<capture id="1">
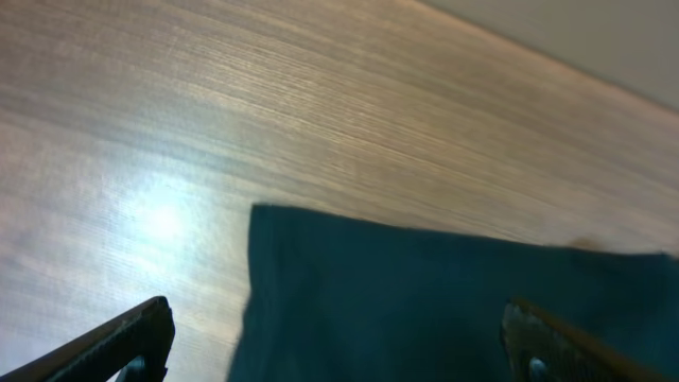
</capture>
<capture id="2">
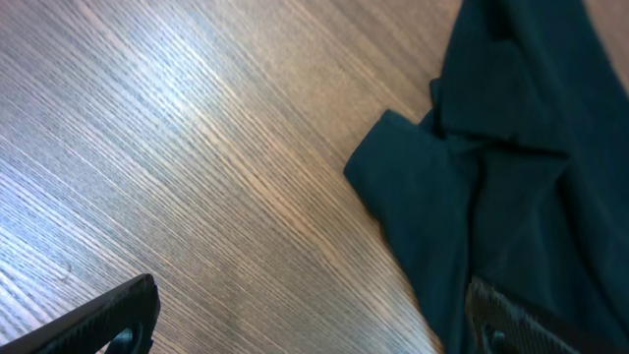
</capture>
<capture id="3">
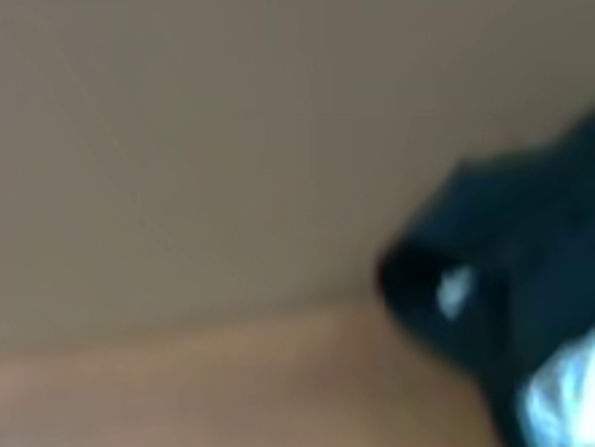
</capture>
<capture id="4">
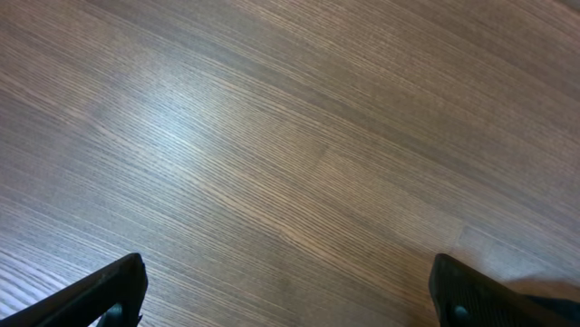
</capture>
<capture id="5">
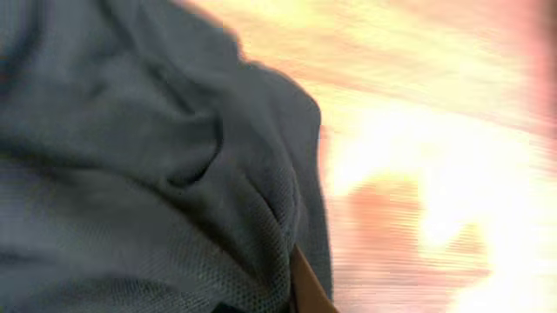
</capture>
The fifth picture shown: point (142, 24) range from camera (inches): 8.3
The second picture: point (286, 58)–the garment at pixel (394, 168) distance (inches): 4.0
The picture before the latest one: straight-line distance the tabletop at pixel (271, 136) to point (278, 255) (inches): 4.5
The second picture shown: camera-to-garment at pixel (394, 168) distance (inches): 8.5
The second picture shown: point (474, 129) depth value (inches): 9.1
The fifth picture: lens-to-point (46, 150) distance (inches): 7.2
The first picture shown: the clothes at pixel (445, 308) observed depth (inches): 11.6
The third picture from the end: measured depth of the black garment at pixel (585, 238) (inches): 18.3
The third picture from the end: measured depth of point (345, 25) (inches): 22.2
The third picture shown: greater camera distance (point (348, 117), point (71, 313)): point (71, 313)
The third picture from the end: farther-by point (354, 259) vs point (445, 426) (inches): 4.3
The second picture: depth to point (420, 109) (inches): 8.7
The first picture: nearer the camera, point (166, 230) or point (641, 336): point (166, 230)
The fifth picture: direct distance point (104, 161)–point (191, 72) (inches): 3.5
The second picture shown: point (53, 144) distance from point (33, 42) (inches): 2.2
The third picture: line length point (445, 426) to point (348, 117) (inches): 8.7
